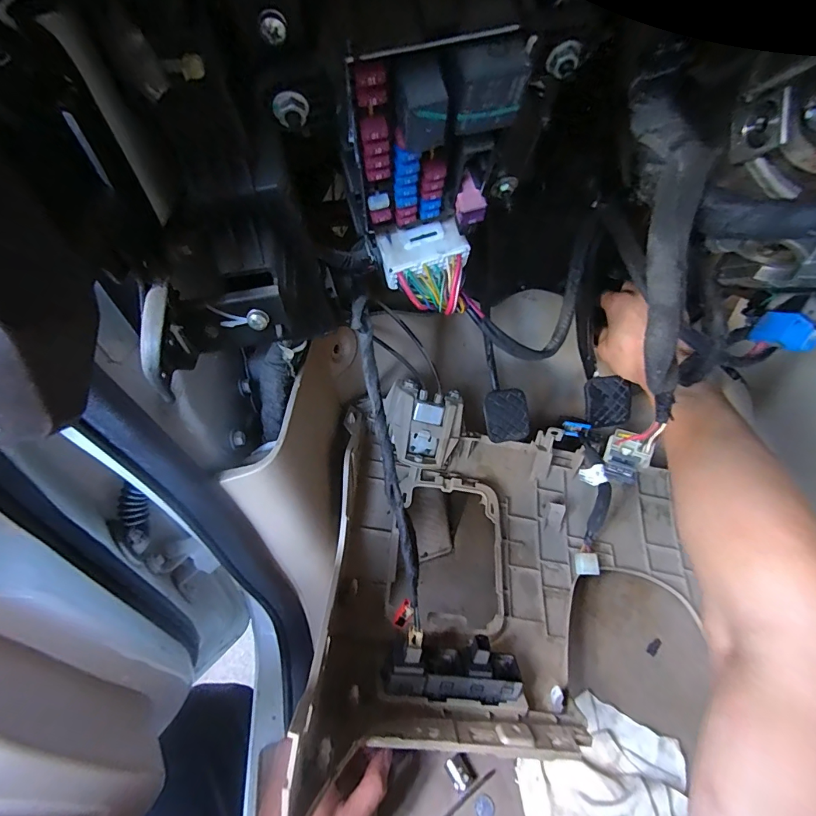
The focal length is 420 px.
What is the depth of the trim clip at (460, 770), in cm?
41.8
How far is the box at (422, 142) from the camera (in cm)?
21.3
